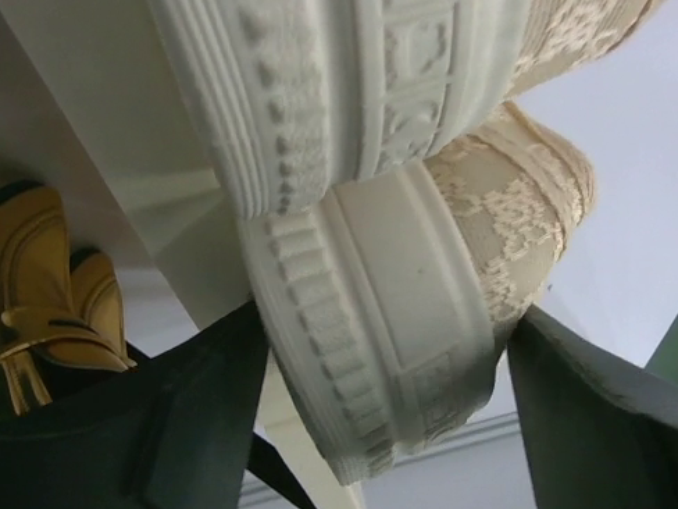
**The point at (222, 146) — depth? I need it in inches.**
I'd estimate 2.5 in.

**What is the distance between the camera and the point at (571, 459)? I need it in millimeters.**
Close to 89 mm.

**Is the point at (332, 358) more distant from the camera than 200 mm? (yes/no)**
no

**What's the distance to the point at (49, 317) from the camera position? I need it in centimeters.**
Roughly 31.2 cm.

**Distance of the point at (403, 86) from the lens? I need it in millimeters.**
About 65 mm.

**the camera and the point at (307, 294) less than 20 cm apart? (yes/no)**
yes

